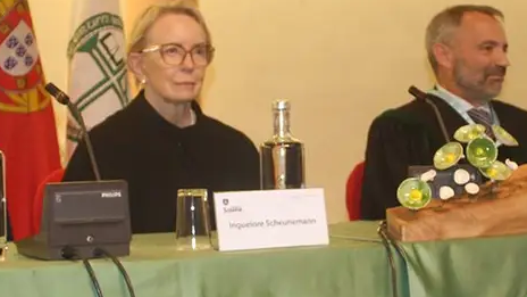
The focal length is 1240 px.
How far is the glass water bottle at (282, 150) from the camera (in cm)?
239.6
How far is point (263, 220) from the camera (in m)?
2.109
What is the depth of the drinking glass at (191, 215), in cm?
222.9
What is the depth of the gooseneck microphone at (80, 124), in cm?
205.9
